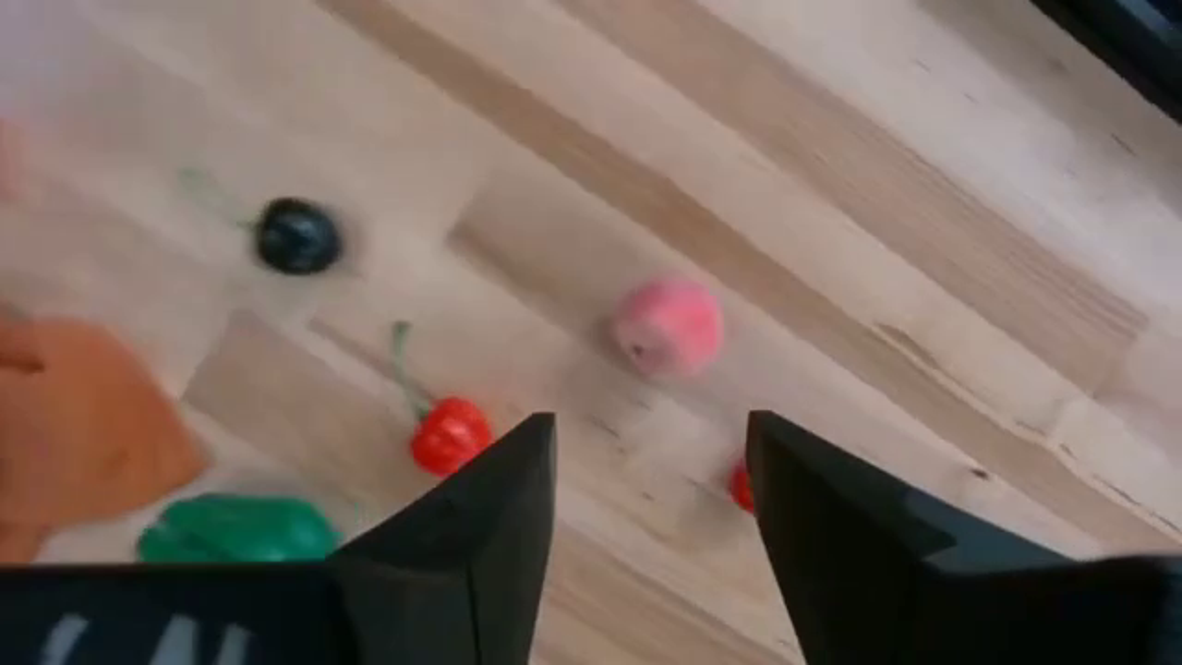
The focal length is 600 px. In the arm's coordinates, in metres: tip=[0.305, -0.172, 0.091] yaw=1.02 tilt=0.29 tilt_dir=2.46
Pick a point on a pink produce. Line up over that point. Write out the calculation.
Pink produce: pixel (667, 324)
Spot straight below the gripper: (622, 366)
Offset right in the picture ~ 0.014 m
Offset up in the picture ~ 0.015 m
Picture right, in the arm's axes = (cos(yaw), sin(yaw)) = (cos(1.02), sin(1.02)) = (0.523, 0.852)
Picture up, in the arm's axes = (-sin(yaw), cos(yaw)) = (-0.852, 0.523)
Move = offset right * picture right + offset up * picture up = 0.014 * (0.523, 0.852) + 0.015 * (-0.852, 0.523) = (-0.005, 0.020) m
Goal = tip + move = (0.305, -0.172) + (-0.005, 0.020) = (0.300, -0.152) m
Length of the move = sqrt((-0.005)**2 + 0.020**2) = 0.021 m
Lined up already (within 0.02 m)? 0.021 >= 0.02, so no
